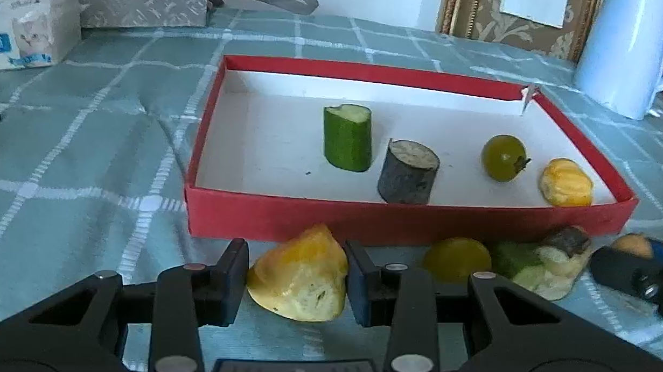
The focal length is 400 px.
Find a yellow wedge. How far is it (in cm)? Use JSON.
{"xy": [299, 278], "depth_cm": 12.6}
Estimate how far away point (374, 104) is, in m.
0.362
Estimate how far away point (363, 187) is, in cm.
25.7
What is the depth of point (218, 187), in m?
0.240
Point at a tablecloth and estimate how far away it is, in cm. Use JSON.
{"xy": [30, 138], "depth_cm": 26.1}
